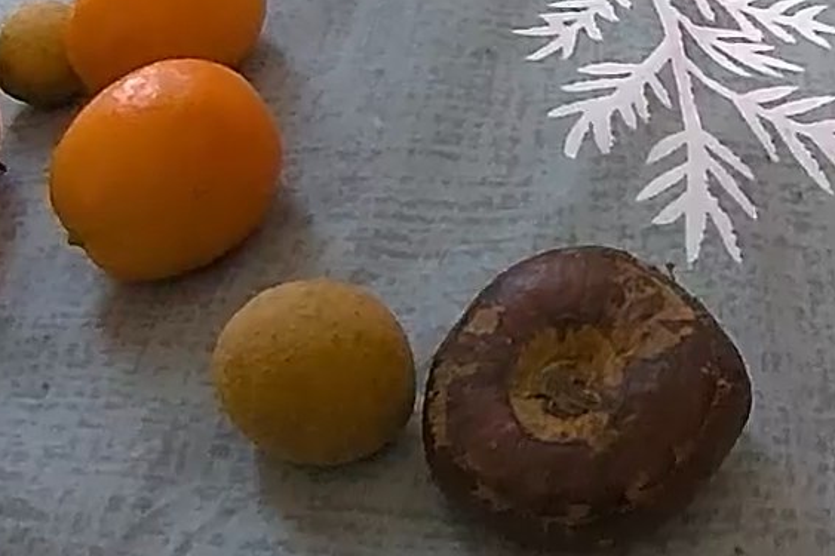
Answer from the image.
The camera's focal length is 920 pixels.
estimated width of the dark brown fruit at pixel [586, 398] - 38 mm
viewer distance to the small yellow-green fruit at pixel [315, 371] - 121 mm
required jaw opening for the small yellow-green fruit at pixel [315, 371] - 28 mm
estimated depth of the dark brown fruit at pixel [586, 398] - 113 mm
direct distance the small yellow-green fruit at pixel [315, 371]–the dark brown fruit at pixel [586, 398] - 37 mm
